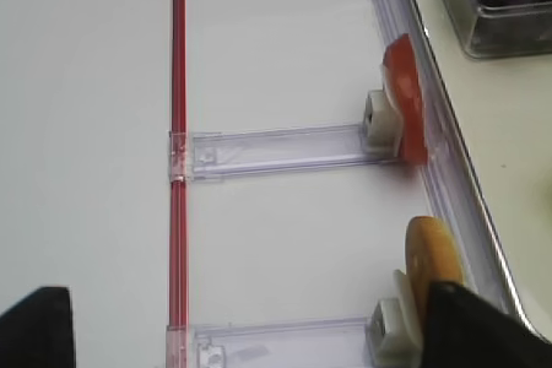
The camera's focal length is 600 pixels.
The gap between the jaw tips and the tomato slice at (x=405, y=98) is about two hundred sixty-seven millimetres.
